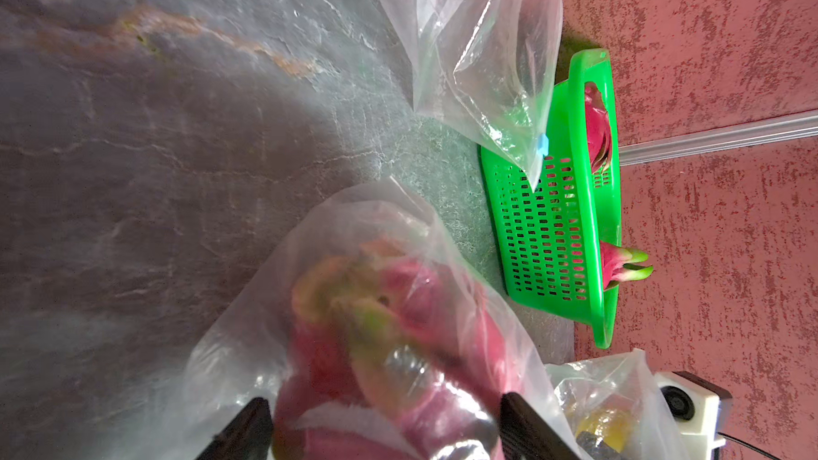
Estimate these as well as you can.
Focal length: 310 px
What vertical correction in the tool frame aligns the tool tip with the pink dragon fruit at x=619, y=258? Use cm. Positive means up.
-7.6
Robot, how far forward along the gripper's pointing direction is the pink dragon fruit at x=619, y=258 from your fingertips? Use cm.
21.5
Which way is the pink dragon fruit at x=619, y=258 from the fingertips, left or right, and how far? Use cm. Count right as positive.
+24.7
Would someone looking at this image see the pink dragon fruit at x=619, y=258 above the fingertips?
yes
